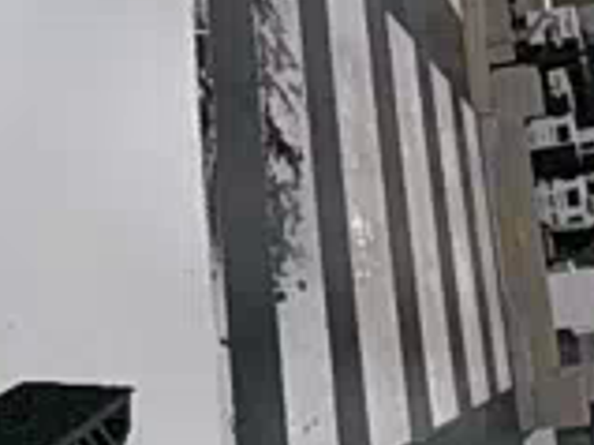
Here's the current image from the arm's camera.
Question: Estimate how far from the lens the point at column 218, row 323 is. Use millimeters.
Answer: 2275 millimeters

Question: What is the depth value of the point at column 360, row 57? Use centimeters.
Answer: 380.1 centimeters

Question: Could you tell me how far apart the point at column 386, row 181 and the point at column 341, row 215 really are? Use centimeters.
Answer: 71.6 centimeters

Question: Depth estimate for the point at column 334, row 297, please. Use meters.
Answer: 3.090 meters

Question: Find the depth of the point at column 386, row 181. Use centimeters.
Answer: 391.5 centimeters

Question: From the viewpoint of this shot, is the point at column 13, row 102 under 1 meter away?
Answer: yep

